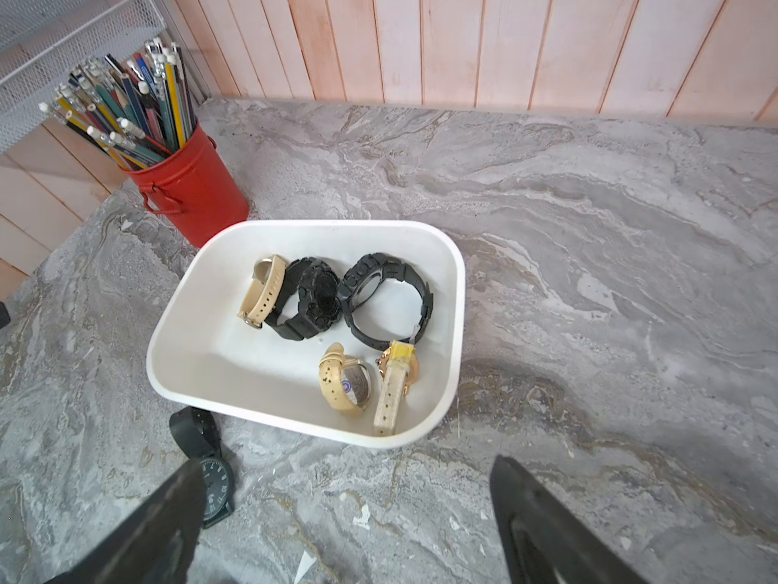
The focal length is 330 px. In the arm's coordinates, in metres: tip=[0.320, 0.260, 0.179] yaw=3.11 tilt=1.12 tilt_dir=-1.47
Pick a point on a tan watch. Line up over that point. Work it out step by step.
Tan watch: at (258, 304)
Spot straight below the gripper: (416, 523)
Gap right in the image ≈ -0.122 m
Gap up in the image ≈ 0.153 m
Image right, in the arm's axes = (cos(yaw), sin(yaw)) = (cos(3.11), sin(3.11)) = (-1.000, 0.032)
Image up, in the arm's axes = (-sin(yaw), cos(yaw)) = (-0.032, -1.000)
Move = gap right × image right + gap up × image up = -0.122 × (-1.000, 0.032) + 0.153 × (-0.032, -1.000) = (0.117, -0.157) m
Target = tip + move = (0.320, 0.260) + (0.117, -0.157) = (0.437, 0.103) m
Length of the move = √(0.117² + (-0.157)²) = 0.196 m
Lined up before the move (within 0.02 m)? 0.196 ≥ 0.02, so no
